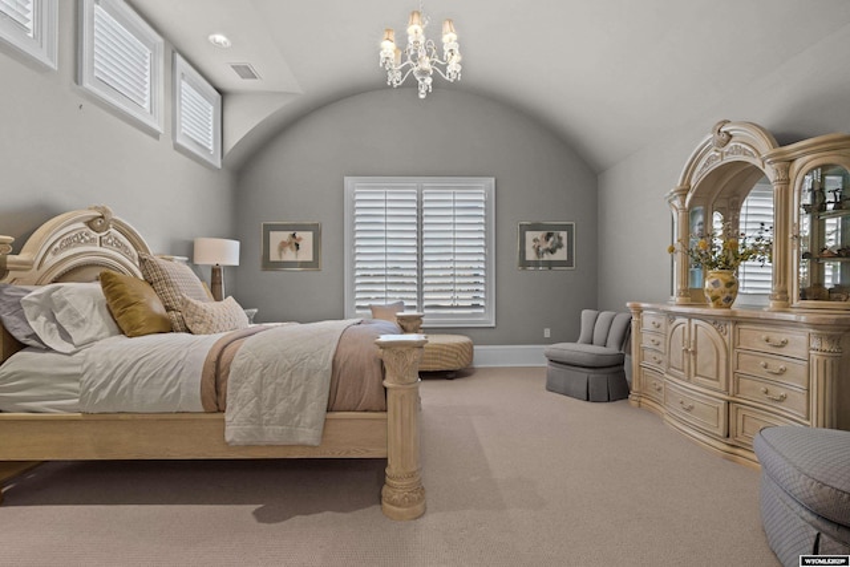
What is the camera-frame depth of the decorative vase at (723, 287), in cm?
282.4
